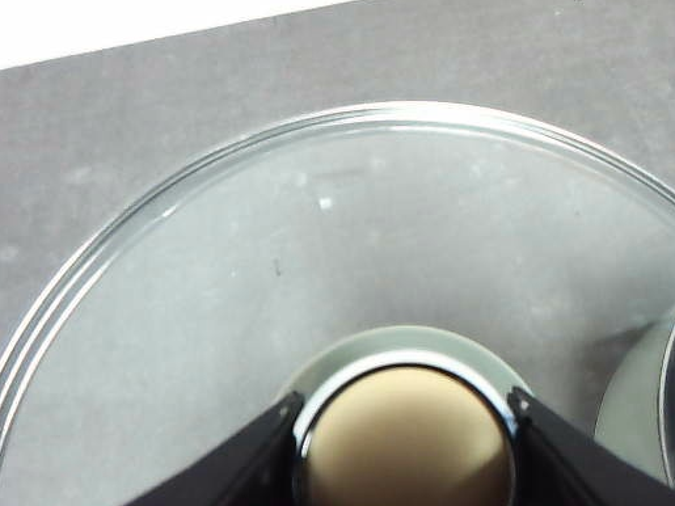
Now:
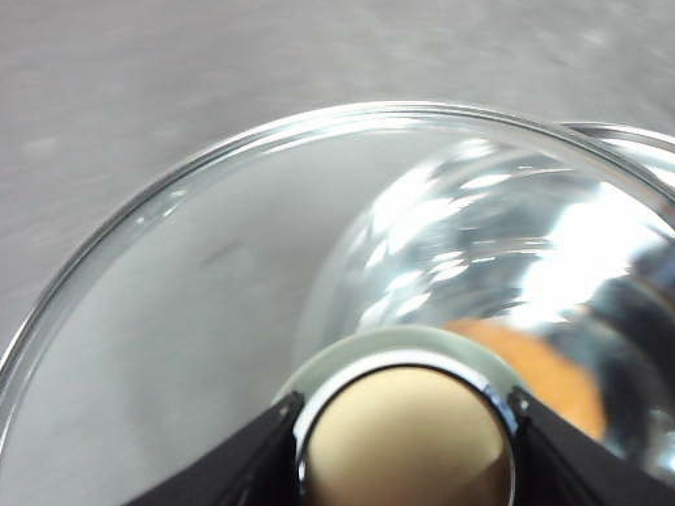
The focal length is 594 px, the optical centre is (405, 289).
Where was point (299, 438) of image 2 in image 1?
moved
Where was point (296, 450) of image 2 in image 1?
moved
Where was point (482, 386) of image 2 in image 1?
moved
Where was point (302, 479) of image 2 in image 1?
moved
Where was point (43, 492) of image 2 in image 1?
hidden
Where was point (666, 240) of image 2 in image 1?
out of view
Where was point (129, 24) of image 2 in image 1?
[443, 68]
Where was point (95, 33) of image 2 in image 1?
[414, 73]
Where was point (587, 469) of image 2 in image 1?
on the gripper
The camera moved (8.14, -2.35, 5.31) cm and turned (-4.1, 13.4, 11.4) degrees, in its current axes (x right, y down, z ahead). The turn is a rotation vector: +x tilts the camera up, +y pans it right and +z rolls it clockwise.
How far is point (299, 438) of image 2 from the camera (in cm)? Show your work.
Same point in image 1: it moved, so can't triangulate
Depth ≈ 11.2 cm
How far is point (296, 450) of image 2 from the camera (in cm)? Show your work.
Same point in image 1: it moved, so can't triangulate
Depth ≈ 11.5 cm
